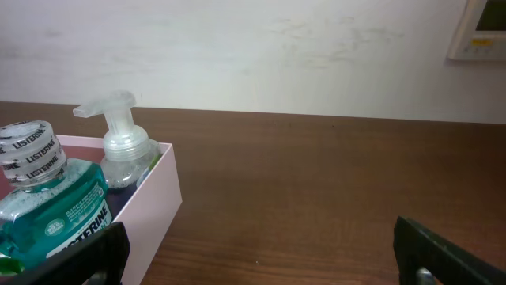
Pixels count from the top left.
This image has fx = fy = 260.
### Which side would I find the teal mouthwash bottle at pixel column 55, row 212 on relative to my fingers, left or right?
left

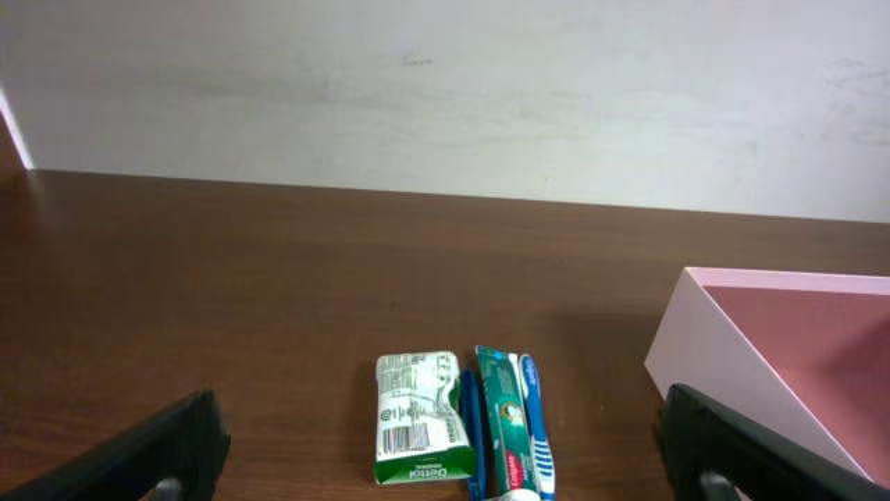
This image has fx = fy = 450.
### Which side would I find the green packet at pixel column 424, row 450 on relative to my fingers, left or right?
left

